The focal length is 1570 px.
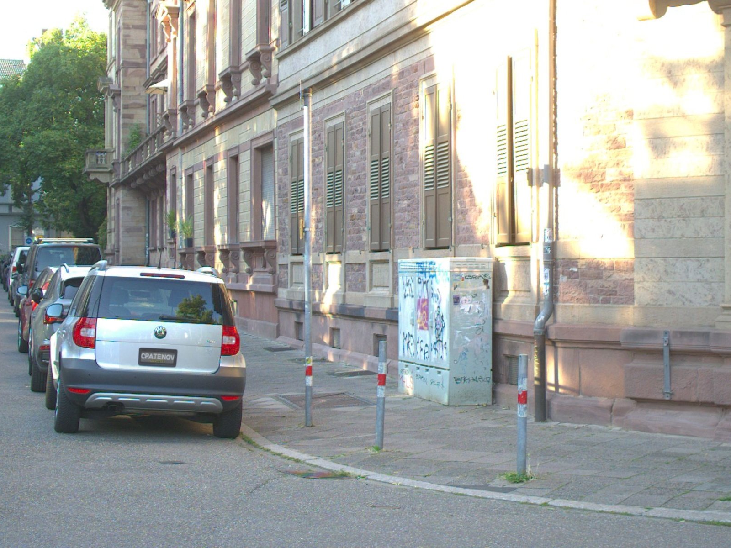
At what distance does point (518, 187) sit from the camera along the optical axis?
16687 millimetres

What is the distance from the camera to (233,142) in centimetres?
3596

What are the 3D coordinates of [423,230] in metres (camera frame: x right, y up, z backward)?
(0.77, 0.57, -20.73)

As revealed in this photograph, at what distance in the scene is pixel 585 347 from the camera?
15.3 metres

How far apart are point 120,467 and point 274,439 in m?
2.97

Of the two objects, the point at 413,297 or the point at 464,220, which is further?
the point at 413,297

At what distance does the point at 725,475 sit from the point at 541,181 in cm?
487

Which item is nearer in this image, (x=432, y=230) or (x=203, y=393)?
(x=203, y=393)

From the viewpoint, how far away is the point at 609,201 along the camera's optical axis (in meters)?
15.1

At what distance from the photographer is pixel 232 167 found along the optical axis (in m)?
35.9

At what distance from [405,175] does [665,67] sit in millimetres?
7321

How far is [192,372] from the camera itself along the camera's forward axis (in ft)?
47.9

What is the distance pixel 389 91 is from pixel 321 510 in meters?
12.8

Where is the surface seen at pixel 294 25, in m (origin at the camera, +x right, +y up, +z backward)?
(-1.33, 4.60, -29.18)

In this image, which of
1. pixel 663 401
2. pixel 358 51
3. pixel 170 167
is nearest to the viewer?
pixel 663 401

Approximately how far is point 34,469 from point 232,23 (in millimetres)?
25253

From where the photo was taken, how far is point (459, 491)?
11851 mm

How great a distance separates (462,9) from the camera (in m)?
18.4

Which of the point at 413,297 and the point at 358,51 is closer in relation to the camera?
the point at 413,297

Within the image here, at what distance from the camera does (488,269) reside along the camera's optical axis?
17.1 m

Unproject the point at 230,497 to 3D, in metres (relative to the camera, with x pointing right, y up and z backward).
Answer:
(-0.93, -1.53, -10.76)

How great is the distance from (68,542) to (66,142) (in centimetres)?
6735

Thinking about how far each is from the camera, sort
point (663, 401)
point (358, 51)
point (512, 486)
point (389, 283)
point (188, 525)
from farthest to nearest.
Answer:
point (358, 51) → point (389, 283) → point (663, 401) → point (512, 486) → point (188, 525)
